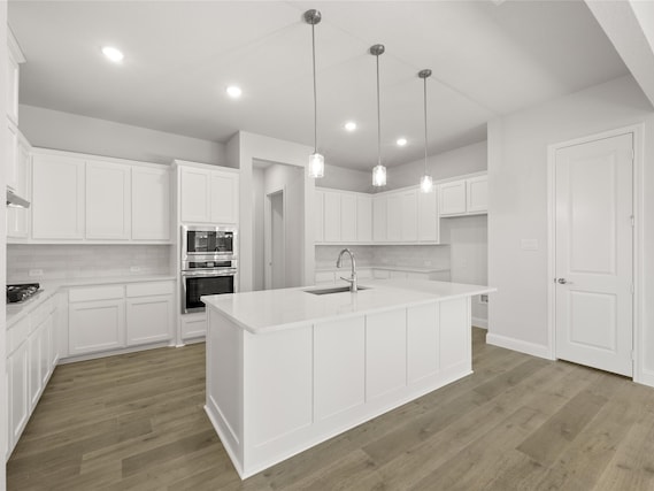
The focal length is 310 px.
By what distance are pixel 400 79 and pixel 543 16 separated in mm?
1146

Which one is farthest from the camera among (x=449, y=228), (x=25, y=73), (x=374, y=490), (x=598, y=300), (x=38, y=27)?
(x=449, y=228)

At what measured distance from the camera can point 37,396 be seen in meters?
2.34

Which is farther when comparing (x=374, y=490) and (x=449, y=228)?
(x=449, y=228)

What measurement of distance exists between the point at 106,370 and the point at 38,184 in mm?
2120

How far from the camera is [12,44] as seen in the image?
7.04ft

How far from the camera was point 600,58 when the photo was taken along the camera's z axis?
2740 millimetres

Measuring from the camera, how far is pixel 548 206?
3.54 m

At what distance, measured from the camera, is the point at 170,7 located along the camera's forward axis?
2.06m

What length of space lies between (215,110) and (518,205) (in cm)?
376

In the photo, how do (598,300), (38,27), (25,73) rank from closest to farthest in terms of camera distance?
1. (38,27)
2. (25,73)
3. (598,300)

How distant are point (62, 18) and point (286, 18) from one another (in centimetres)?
158

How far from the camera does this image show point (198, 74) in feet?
9.41

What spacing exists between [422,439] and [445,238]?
149 inches

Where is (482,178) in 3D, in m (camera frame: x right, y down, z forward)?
(2.17, -0.94, 4.49)

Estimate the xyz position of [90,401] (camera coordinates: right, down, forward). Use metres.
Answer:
(-1.95, 1.28, 2.46)

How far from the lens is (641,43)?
1896 millimetres

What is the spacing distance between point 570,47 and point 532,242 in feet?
6.34

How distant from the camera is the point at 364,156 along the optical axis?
5609 mm

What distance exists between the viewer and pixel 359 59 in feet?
8.86

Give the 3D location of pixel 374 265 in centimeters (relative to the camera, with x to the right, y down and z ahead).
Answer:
(98, 41, 663)

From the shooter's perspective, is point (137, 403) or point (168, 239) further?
point (168, 239)

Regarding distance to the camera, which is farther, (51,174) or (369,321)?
(51,174)
